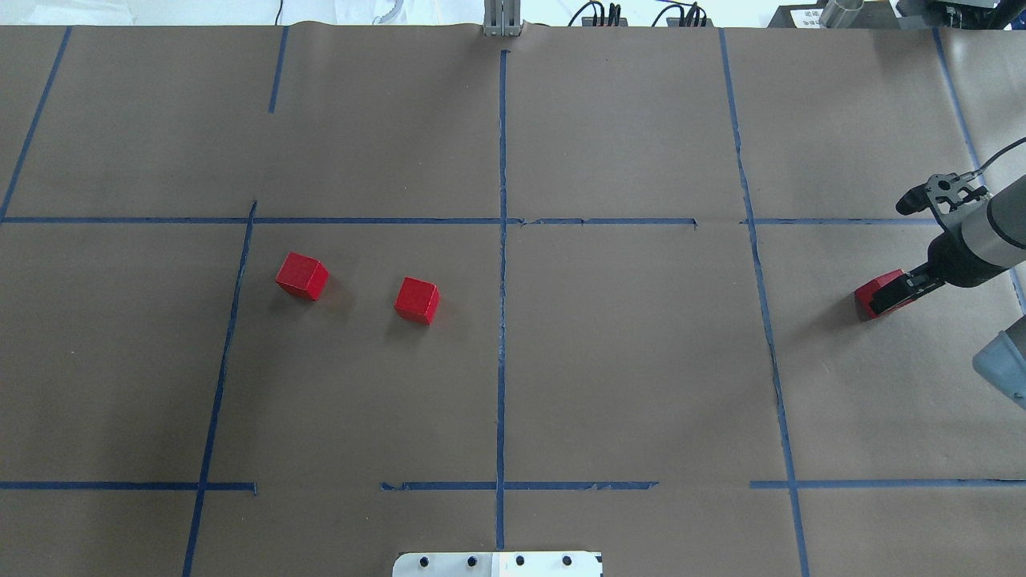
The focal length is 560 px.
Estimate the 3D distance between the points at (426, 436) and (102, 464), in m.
0.439
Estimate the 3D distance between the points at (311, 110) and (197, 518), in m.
0.657
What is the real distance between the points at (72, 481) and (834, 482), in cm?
103.0
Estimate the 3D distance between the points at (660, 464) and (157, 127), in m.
0.976
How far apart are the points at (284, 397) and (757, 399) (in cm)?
67.1
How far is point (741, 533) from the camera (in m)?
0.736
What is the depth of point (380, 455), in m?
0.768
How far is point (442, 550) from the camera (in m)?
0.719
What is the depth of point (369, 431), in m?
0.783
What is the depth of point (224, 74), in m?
0.991
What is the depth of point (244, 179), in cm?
92.5
